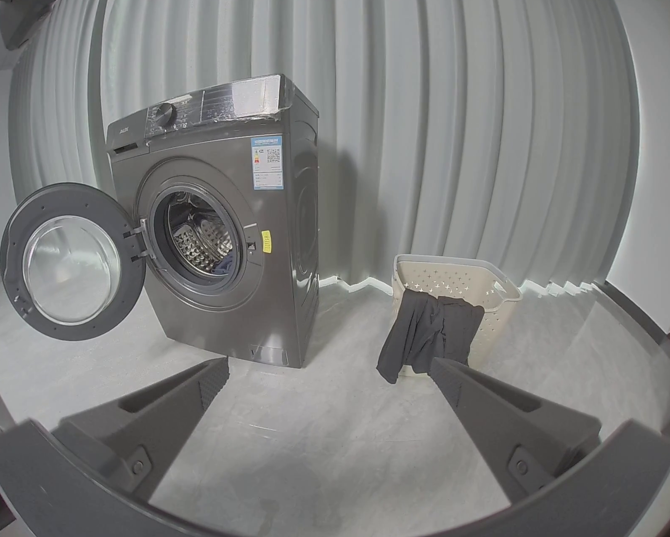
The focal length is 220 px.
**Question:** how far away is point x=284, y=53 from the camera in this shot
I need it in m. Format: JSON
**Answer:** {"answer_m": 0.676}

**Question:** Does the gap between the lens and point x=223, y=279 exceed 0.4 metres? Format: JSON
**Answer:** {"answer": true}

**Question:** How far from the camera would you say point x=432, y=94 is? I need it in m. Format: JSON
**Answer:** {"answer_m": 0.740}

